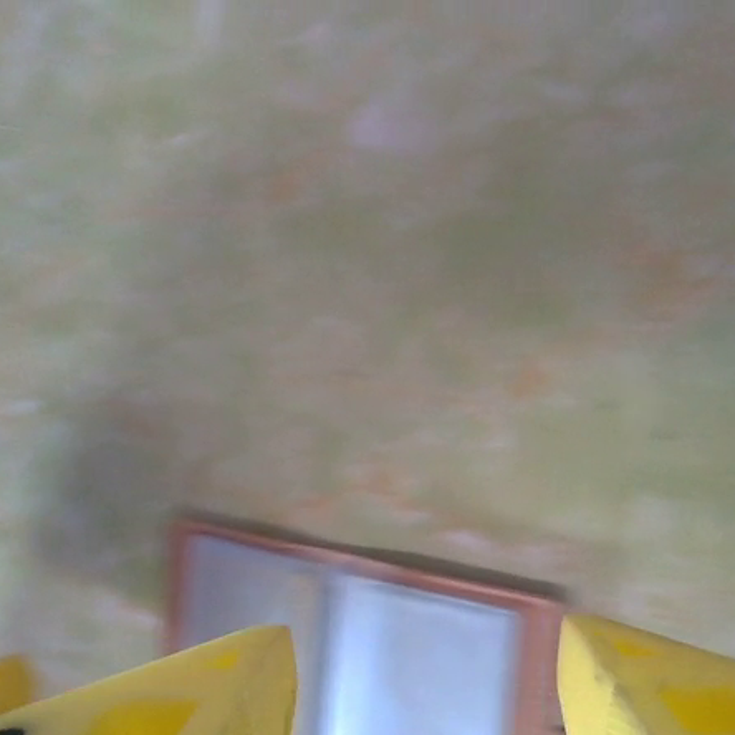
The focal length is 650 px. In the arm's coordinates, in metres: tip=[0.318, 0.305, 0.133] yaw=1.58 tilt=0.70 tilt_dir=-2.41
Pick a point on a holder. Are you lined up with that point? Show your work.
Holder: pixel (360, 638)
Spot straight below the gripper: (610, 538)
Offset right in the image ≈ -0.086 m
Offset up in the image ≈ -0.038 m
Image right, in the arm's axes = (cos(yaw), sin(yaw)) = (cos(1.58), sin(1.58)) = (-0.009, 1.000)
Image up, in the arm's axes = (-sin(yaw), cos(yaw)) = (-1.000, -0.009)
Move = offset right × image right + offset up × image up = -0.086 × (-0.009, 1.000) + (-0.038) × (-1.000, -0.009) = (0.039, -0.086) m
Target = tip + move = (0.318, 0.305) + (0.039, -0.086) = (0.357, 0.219) m
Length of the move = √(0.039² + (-0.086)²) = 0.094 m
Lined up (within 0.02 m)? 0.094 ≥ 0.02, so no
